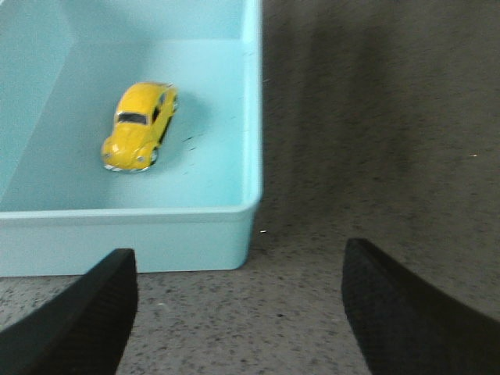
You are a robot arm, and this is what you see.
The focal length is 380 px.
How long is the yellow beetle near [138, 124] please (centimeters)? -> 9.2
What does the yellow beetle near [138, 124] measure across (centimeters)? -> 4.7
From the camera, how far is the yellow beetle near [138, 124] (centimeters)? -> 34.7
